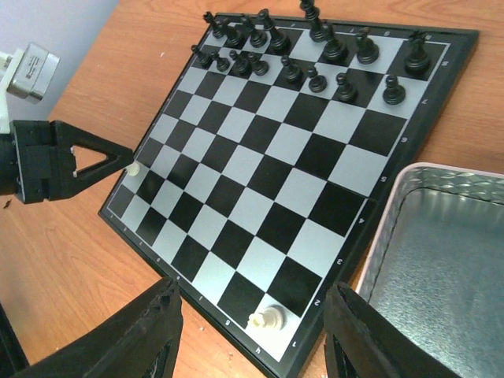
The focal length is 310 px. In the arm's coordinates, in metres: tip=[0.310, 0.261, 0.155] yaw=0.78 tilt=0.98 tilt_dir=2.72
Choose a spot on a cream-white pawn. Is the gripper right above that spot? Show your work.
Cream-white pawn: at (270, 318)
Where the gripper would land: (350, 305)
Error right in the picture ≈ -0.050 m
Error up in the picture ≈ -0.007 m
Picture right, in the arm's axes = (cos(yaw), sin(yaw)) = (cos(0.78), sin(0.78)) = (0.711, 0.703)
Picture up, in the arm's axes = (-sin(yaw), cos(yaw)) = (-0.703, 0.711)
Move = error right · picture right + error up · picture up = -0.050 · (0.711, 0.703) + (-0.007) · (-0.703, 0.711) = (-0.031, -0.040) m
Goal = tip + move = (0.310, 0.261) + (-0.031, -0.040) = (0.279, 0.221) m
Distance to move = √((-0.031)² + (-0.040)²) = 0.051 m
Lined up (within 0.02 m)? 0.051 ≥ 0.02, so no
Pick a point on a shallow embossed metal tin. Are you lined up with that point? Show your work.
Shallow embossed metal tin: at (433, 276)
Where the gripper would land: (350, 305)
Error right in the picture ≈ 0.051 m
Error up in the picture ≈ 0.017 m
Picture right, in the arm's axes = (cos(yaw), sin(yaw)) = (cos(0.78), sin(0.78)) = (0.711, 0.703)
Picture up, in the arm's axes = (-sin(yaw), cos(yaw)) = (-0.703, 0.711)
Move = error right · picture right + error up · picture up = 0.051 · (0.711, 0.703) + 0.017 · (-0.703, 0.711) = (0.024, 0.048) m
Goal = tip + move = (0.310, 0.261) + (0.024, 0.048) = (0.334, 0.309) m
Distance to move = √(0.024² + 0.048²) = 0.054 m
Lined up (within 0.02 m)? 0.054 ≥ 0.02, so no
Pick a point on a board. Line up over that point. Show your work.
Board: at (253, 204)
Where the gripper would land: (350, 305)
Error right in the picture ≈ -0.069 m
Error up in the picture ≈ 0.081 m
Picture right, in the arm's axes = (cos(yaw), sin(yaw)) = (cos(0.78), sin(0.78)) = (0.711, 0.703)
Picture up, in the arm's axes = (-sin(yaw), cos(yaw)) = (-0.703, 0.711)
Move = error right · picture right + error up · picture up = -0.069 · (0.711, 0.703) + 0.081 · (-0.703, 0.711) = (-0.106, 0.009) m
Goal = tip + move = (0.310, 0.261) + (-0.106, 0.009) = (0.204, 0.270) m
Distance to move = √((-0.106)² + 0.009²) = 0.106 m
Already lined up (within 0.02 m)? 0.106 ≥ 0.02, so no
